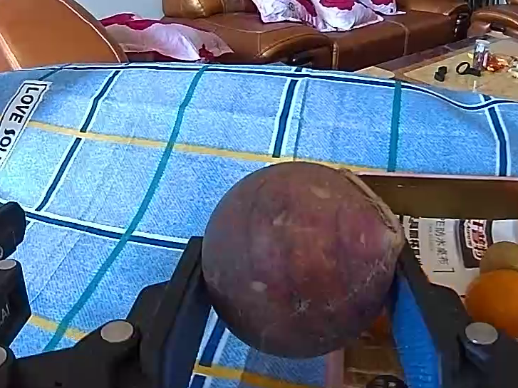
After the wrist spins the camera half a turn around its viewing axis, where would the round brown fruit seen at column 501, row 255 be relative to the large round purple-brown fruit seen at column 299, row 243: right or left?
(A) left
(B) right
A
If the round brown fruit seen at column 501, row 255 is ranked as less distant from the camera than the large round purple-brown fruit seen at column 299, row 243, is that ranking correct or wrong?
(A) correct
(B) wrong
B
If a spotlight sweeping sideways lit the round brown fruit seen at column 501, row 255 first and then the large round purple-brown fruit seen at column 299, row 243, which way was it moving, right or left?
(A) right
(B) left
B
